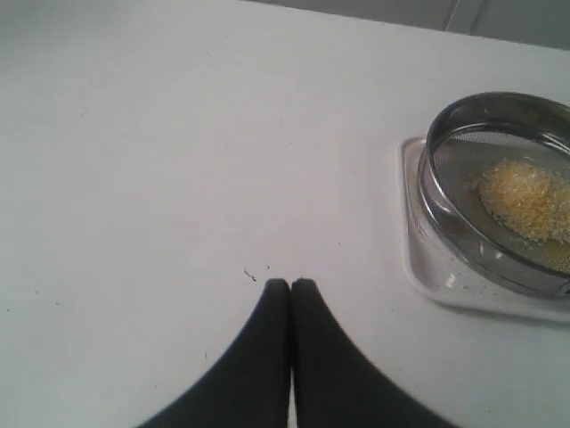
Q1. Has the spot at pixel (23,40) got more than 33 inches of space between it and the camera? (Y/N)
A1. N

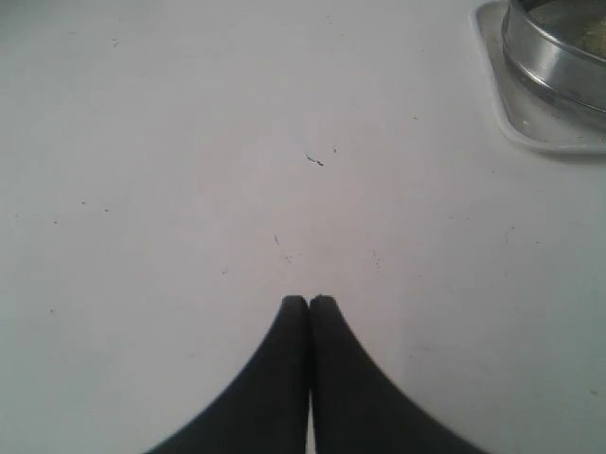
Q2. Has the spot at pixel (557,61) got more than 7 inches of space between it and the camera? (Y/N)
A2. Y

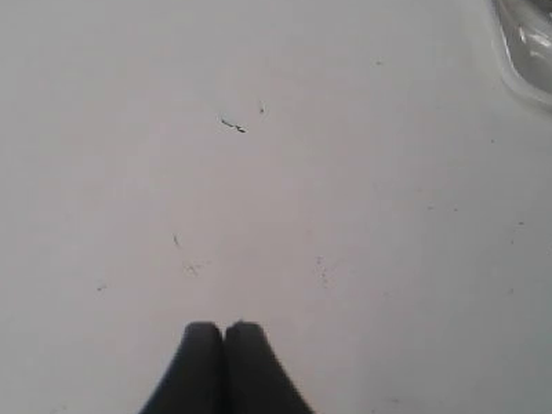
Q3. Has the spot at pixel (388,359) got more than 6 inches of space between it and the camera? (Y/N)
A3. Y

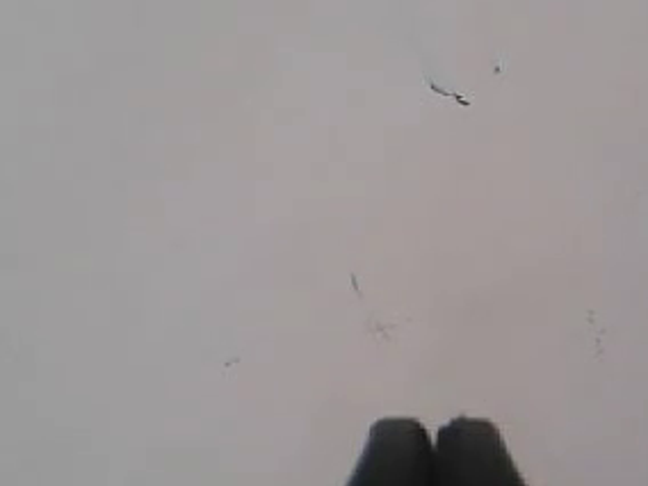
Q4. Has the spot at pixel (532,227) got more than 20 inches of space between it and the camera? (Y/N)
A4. N

